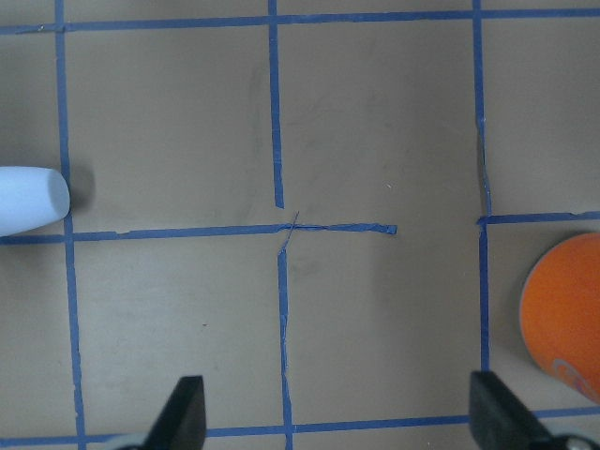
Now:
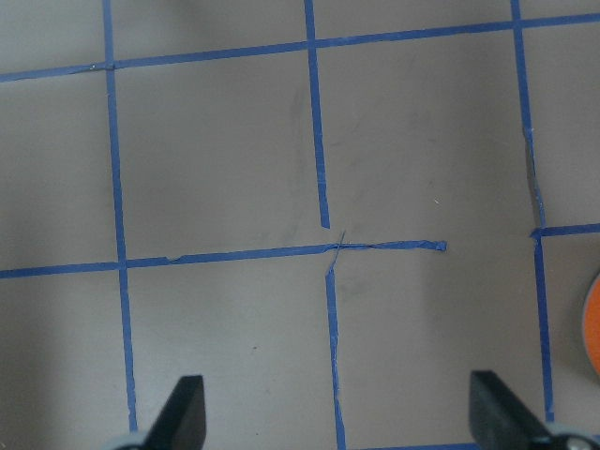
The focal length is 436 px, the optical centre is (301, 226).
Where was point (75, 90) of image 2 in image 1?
[21, 52]
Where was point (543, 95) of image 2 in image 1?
[497, 86]
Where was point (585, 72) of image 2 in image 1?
[537, 66]
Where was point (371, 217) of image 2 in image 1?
[325, 198]
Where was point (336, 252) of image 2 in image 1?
[288, 232]
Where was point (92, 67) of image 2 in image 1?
[40, 29]
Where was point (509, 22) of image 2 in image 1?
[469, 11]
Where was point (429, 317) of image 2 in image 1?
[377, 298]
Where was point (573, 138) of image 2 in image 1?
[522, 130]
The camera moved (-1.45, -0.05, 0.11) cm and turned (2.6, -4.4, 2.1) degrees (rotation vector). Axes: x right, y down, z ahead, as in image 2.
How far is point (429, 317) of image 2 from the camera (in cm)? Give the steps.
Same point in image 1: (377, 298)
Lens distortion: small
Without the rotation = (377, 298) rotated by (-2.6, 4.4, -2.1) degrees = (416, 316)
Shift in x = 416 − 429 = -13 px
Pixels from centre = 416 − 301 = 115 px
Depth = (focal length × move right − pixels from centre × move ahead) ÷ shift = (436 × (-1.45) − 115 × 0.11) ÷ (-13) = (-632.2 − 12.65) ÷ (-13) = -644.85 ÷ (-13) = 49.6 cm
